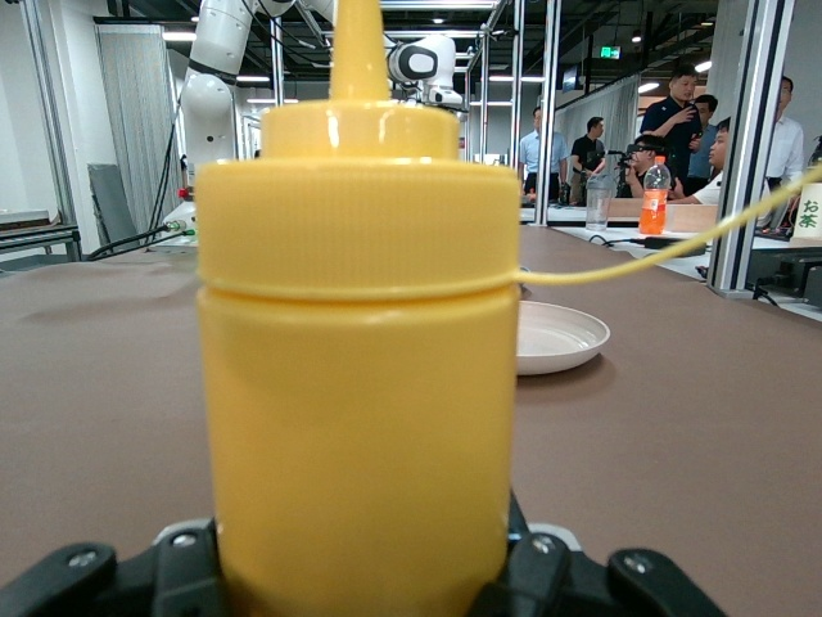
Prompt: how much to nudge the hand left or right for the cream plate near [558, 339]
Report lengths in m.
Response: Right: 0.160 metres.

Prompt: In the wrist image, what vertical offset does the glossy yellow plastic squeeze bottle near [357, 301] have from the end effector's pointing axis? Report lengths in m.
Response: Up: 0.071 metres.

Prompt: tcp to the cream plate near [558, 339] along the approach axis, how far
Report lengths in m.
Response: 0.340 metres.

